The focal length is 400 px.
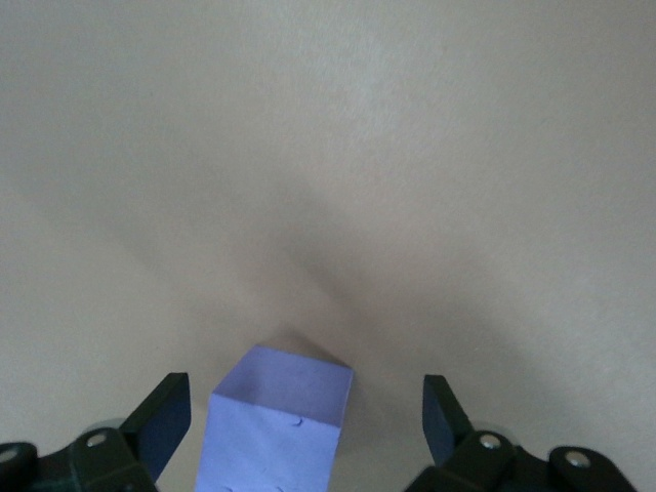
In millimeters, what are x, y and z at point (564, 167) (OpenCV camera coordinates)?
(116, -41, 196)

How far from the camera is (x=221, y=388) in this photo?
0.598 ft

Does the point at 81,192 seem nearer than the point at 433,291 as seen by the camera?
No

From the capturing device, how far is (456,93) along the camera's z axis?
199 mm

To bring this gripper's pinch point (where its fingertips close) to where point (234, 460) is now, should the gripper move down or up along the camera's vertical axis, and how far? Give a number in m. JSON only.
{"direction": "down", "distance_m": 0.032}

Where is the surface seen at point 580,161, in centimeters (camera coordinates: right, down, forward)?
(12.3, -4.4, 19.5)

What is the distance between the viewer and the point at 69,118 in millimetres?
231

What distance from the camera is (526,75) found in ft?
0.63

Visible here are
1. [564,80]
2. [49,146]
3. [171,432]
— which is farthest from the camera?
[49,146]

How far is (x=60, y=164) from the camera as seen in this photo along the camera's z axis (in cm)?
23.5

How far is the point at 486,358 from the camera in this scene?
21.4cm

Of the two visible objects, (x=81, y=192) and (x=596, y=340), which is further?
(x=81, y=192)

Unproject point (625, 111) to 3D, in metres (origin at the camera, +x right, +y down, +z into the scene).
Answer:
(0.141, -0.067, 0.189)

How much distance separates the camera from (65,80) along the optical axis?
0.749ft

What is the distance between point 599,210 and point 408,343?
0.387 feet

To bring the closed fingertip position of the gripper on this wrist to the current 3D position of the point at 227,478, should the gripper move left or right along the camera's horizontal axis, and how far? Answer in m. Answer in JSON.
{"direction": "left", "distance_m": 0.037}

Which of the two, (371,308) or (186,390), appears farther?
(371,308)

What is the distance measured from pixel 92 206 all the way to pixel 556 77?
262 mm

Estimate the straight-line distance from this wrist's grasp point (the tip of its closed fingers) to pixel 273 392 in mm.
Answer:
30

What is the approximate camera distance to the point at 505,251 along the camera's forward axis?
0.20 meters

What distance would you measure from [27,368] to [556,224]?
1.086 feet

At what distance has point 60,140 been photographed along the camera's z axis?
0.23 m

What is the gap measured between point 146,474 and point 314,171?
6.33 inches

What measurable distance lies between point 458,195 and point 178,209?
15.5 centimetres

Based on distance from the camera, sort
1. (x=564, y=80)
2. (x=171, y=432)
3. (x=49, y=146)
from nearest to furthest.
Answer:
(x=171, y=432), (x=564, y=80), (x=49, y=146)

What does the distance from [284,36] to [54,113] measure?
0.14 meters

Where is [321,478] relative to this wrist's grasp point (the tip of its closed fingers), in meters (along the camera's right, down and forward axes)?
(0.006, 0.037, 0.008)
